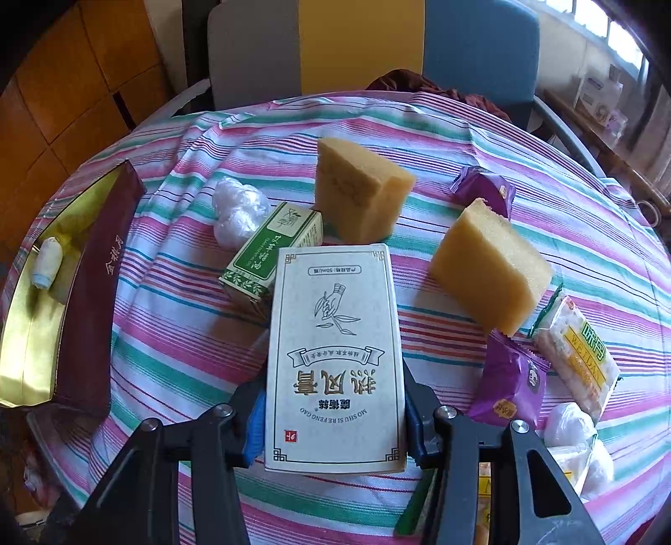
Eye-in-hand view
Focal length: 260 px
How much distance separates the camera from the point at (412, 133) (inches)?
Judging by eye, the point at (412, 133) is 10 inches from the camera.

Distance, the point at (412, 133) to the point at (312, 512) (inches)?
The straight-line distance between the point at (412, 133) and the point at (312, 512) is 14 inches.

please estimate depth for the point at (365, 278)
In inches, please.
The z-distance from the camera to the point at (365, 278) is 4 inches.

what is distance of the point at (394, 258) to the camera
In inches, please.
The photo places the point at (394, 258) at a depth of 7 inches.

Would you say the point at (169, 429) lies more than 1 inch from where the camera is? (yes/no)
yes

